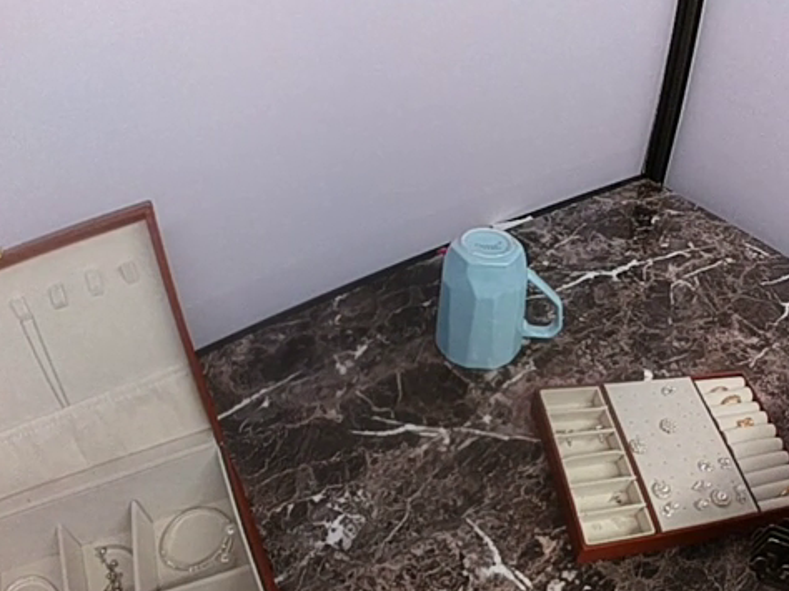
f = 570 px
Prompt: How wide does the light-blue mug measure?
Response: Approximately 10.7 cm.

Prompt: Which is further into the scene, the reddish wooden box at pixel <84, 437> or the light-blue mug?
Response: The light-blue mug.

